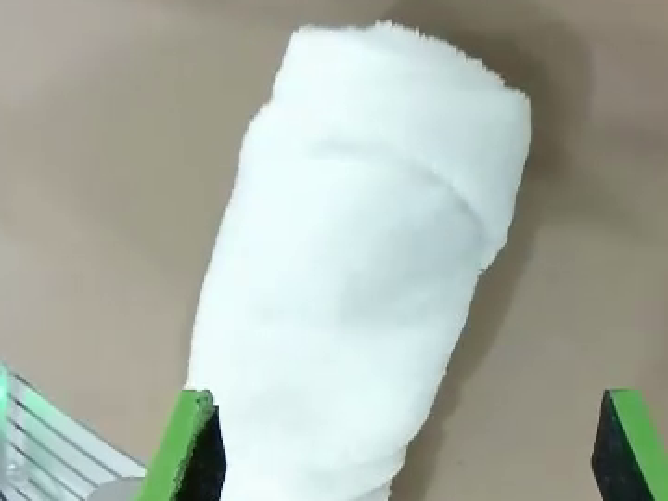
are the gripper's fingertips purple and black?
no, they're green and black
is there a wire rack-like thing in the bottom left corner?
yes, part of something with thin parallel bars shows in the bottom left corner.
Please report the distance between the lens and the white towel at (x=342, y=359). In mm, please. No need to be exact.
187 mm
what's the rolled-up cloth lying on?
a plain brownish surface
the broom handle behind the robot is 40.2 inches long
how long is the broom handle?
40.2 inches
